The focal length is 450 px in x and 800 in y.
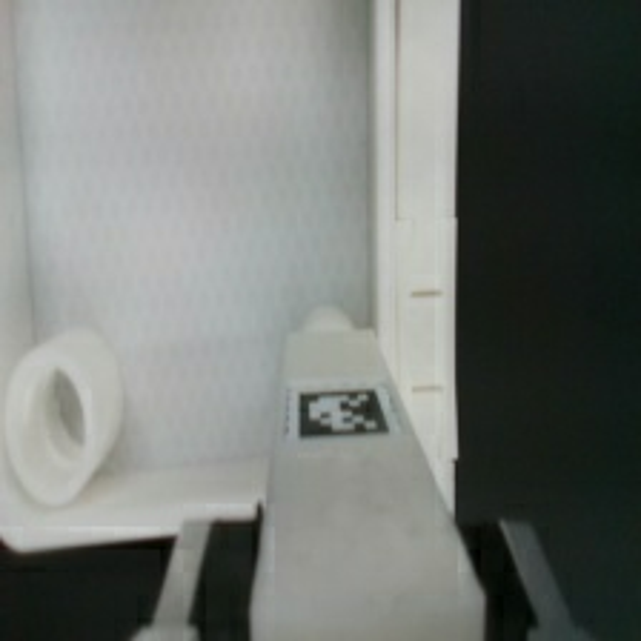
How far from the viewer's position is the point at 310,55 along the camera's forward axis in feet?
0.595

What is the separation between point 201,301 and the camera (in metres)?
0.189

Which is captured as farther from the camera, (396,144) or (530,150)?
(530,150)

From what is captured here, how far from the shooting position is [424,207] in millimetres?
163

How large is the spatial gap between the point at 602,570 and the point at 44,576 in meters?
0.247

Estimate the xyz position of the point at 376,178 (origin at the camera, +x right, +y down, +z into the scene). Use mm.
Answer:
(19, -28, 165)

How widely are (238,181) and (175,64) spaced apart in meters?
0.035

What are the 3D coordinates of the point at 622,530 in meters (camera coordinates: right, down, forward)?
(0.132, 0.054, 0.200)

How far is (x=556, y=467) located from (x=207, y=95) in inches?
6.80

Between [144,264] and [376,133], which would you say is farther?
[144,264]

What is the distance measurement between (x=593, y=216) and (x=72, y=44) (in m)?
0.216

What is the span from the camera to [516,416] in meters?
0.196

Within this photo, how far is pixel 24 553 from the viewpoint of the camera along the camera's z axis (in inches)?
7.83

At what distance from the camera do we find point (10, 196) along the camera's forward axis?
0.581 feet

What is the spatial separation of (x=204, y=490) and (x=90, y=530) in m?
0.042

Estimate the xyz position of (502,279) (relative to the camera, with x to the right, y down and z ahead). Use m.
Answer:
(0.075, -0.009, 0.191)

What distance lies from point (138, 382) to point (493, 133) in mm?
159

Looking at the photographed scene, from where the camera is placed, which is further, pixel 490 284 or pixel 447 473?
pixel 490 284

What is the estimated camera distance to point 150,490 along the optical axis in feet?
0.590

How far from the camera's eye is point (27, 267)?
186 millimetres

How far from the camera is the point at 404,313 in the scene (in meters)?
0.166
